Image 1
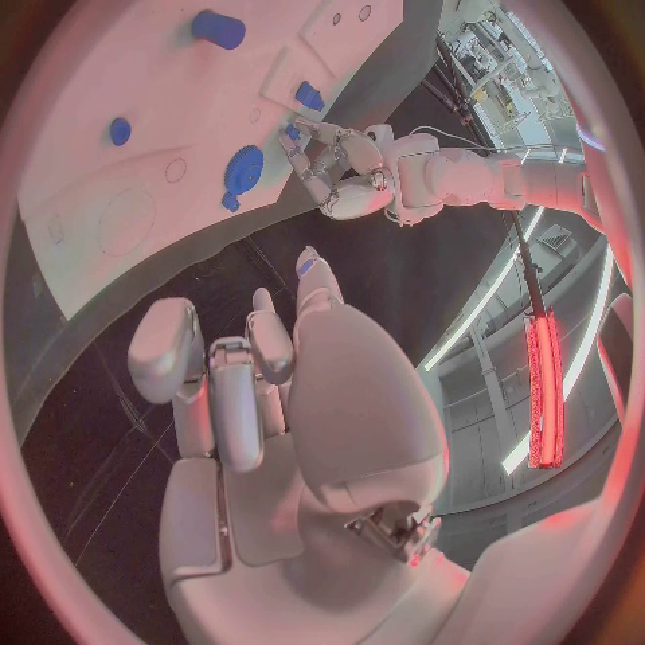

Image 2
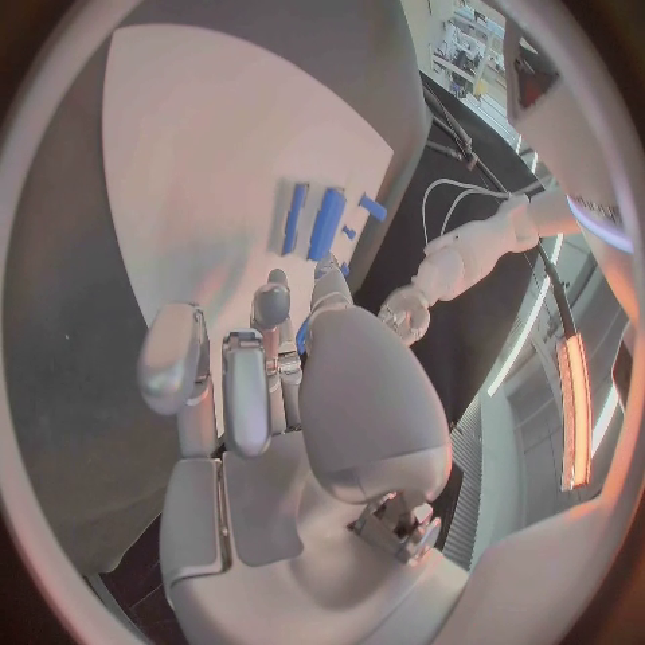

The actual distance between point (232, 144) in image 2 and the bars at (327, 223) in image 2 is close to eleven centimetres.
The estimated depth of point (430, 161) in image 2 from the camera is fifty-two centimetres.
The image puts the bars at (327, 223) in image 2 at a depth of seventeen centimetres.
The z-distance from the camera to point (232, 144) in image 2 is eight centimetres.
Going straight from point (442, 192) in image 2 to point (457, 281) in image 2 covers forty-seven centimetres.
